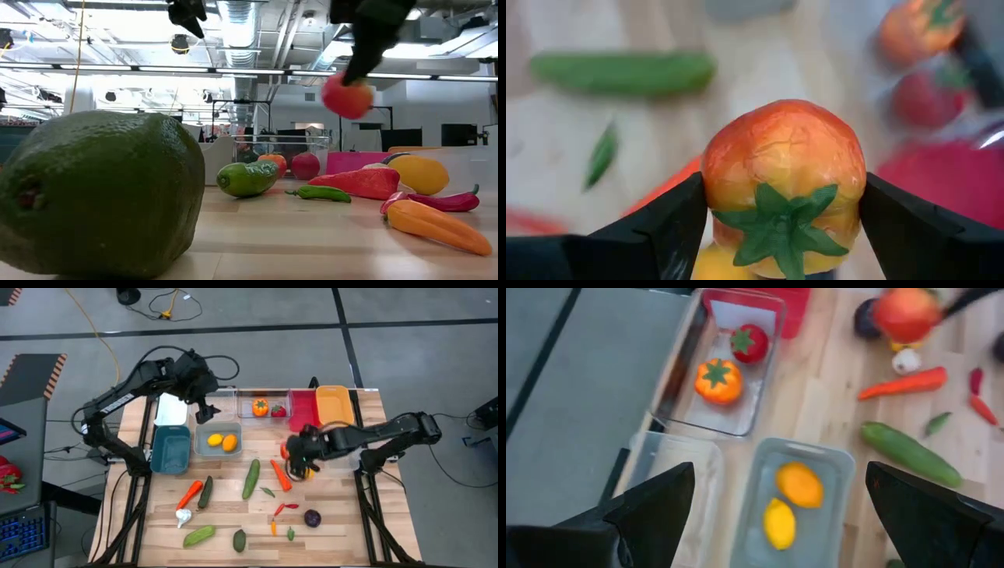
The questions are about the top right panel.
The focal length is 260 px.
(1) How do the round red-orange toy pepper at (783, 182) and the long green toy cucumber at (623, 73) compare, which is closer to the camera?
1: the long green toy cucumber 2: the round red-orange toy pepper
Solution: 2
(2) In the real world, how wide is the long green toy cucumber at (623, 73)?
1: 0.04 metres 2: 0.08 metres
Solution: 1
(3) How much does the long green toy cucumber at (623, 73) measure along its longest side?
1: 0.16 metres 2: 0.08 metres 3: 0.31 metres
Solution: 1
